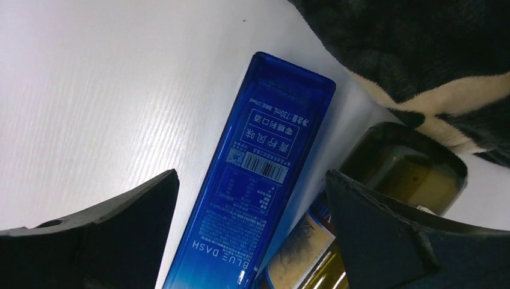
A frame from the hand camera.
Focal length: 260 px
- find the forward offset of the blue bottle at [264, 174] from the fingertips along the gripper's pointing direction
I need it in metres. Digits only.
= 0.013
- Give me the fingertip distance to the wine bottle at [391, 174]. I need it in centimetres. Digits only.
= 9.3
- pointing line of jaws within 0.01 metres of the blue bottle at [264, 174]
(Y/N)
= N.
